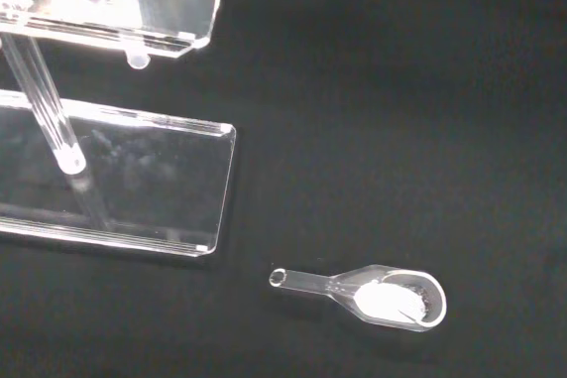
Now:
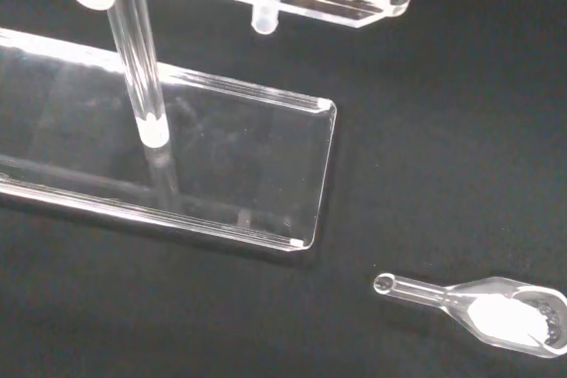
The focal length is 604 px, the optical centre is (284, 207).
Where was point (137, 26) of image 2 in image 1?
[36, 72]
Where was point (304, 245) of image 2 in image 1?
[208, 250]
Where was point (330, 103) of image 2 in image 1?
[231, 127]
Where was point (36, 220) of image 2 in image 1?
out of view
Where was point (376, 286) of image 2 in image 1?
[271, 280]
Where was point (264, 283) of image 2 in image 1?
[173, 285]
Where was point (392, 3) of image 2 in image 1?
[196, 38]
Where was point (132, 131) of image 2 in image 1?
[54, 161]
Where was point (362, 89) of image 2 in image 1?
[259, 113]
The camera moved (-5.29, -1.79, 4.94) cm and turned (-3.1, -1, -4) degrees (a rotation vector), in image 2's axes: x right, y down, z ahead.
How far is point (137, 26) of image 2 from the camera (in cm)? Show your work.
Match in image 1: (36, 72)
Lens distortion: small
Corrected for the turn = (36, 72) rotated by (3.1, 1, 4) degrees = (56, 21)
Shift in x = 56 - 137 = -81 px
Pixels from centre = 56 - 284 = -228 px
Depth = (focal length · move right - pixels from centre · move ahead) / shift = (604 · (-5.29) - (-228) · 4.94) / (-81) = (-3195.16 - (-1126.32)) / (-81) = -2068.84 / (-81) = 25.5 cm
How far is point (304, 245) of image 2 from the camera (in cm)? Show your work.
Match in image 1: (208, 250)
Lens distortion: small
Corrected for the turn = (208, 250) rotated by (3.1, 1, 4) degrees = (217, 212)
Shift in x = 217 - 304 = -87 px
Pixels from centre = 217 - 284 = -67 px
Depth = (focal length · move right - pixels from centre · move ahead) / shift = (604 · (-5.29) - (-67) · 4.94) / (-87) = (-3195.16 - (-330.98)) / (-87) = -2864.18 / (-87) = 32.9 cm
